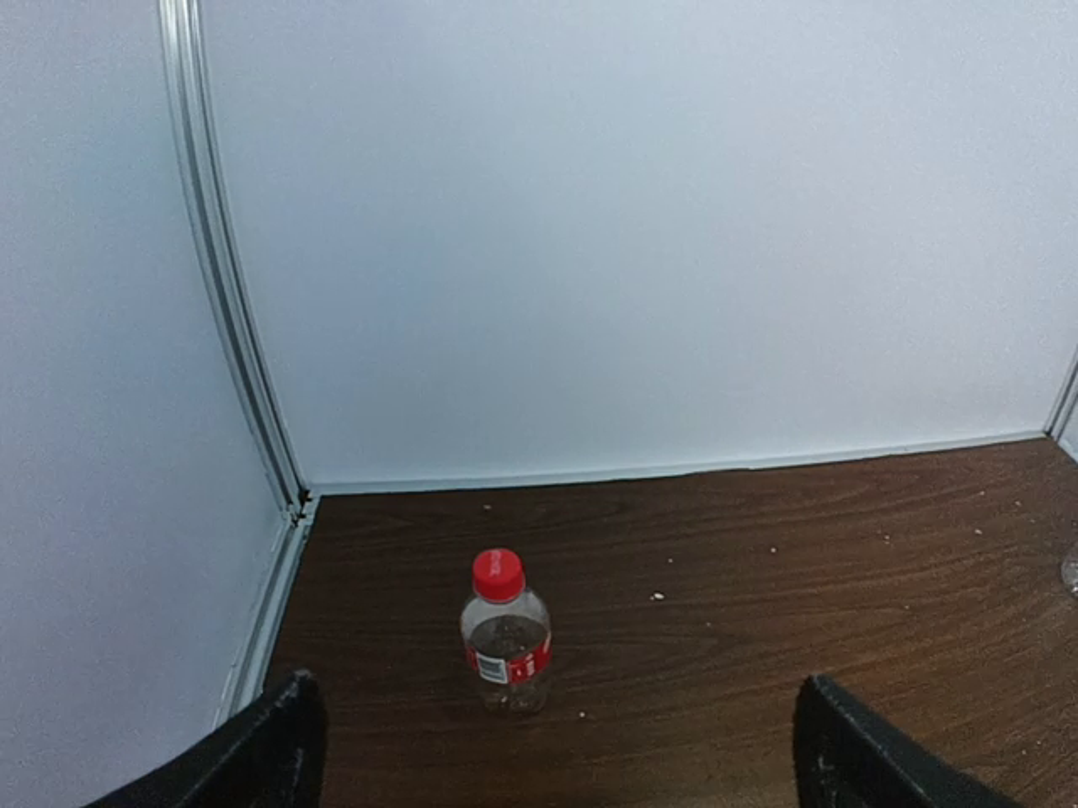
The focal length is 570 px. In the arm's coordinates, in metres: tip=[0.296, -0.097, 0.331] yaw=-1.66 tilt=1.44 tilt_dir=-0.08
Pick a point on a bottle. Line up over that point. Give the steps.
Bottle: pixel (506, 647)
Spot straight below the gripper: below the image
Gap right in the image ≈ -0.037 m
Gap up in the image ≈ 0.166 m
Image right, in the arm's axes = (cos(yaw), sin(yaw)) = (cos(-1.66), sin(-1.66)) = (-0.089, -0.996)
Image up, in the arm's axes = (-sin(yaw), cos(yaw)) = (0.996, -0.089)
Move = gap right × image right + gap up × image up = -0.037 × (-0.089, -0.996) + 0.166 × (0.996, -0.089) = (0.169, 0.022) m
New position = tip + move = (0.296, -0.097) + (0.169, 0.022) = (0.465, -0.075) m
Distance to move = √(0.169² + 0.022²) = 0.170 m
Lined up before moving (within 0.02 m)? 0.170 ≥ 0.02, so no
